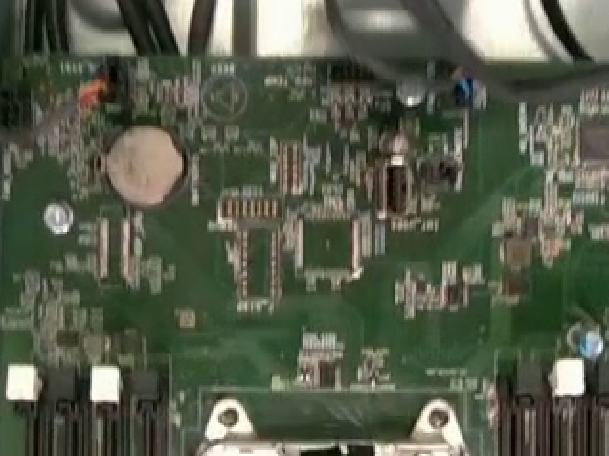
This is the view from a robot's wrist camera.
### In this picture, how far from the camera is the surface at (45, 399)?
approximately 196 millimetres

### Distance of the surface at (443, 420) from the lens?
approximately 208 millimetres

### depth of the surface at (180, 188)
approximately 204 millimetres

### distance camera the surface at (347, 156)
approximately 205 millimetres

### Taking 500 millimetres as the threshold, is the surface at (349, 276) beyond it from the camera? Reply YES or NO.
NO

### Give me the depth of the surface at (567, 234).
approximately 208 millimetres

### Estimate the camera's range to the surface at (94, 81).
approximately 183 millimetres

